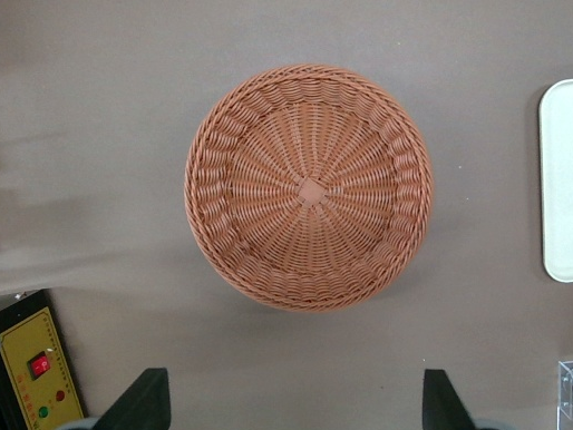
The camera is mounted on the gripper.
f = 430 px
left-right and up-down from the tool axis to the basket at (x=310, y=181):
1.3 centimeters left, 5.8 centimeters up
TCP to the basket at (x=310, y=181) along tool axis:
40.3 centimeters
